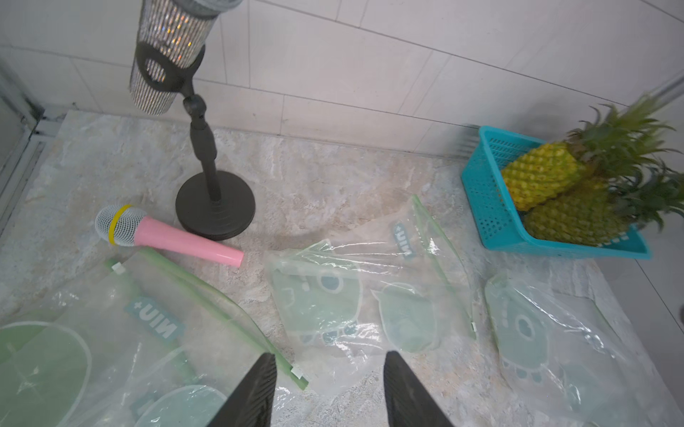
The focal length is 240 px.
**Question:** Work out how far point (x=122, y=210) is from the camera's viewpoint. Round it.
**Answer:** 29 centimeters.

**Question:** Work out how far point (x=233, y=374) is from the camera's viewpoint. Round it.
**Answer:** 29 centimeters.

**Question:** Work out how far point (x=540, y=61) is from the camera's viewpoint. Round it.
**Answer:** 43 centimeters.

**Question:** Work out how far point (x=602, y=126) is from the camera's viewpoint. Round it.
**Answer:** 41 centimeters.

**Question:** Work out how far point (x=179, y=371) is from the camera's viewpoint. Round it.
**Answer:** 27 centimeters.

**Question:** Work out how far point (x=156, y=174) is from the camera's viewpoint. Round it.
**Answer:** 37 centimeters.

